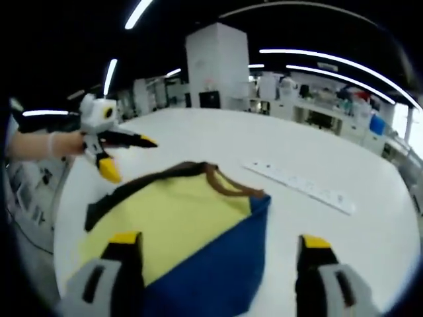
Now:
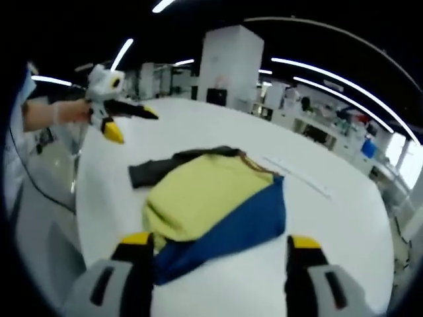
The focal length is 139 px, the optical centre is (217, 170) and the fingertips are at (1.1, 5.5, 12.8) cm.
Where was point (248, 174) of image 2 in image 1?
[214, 201]
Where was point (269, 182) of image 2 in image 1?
[244, 213]
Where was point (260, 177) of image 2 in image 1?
[231, 204]
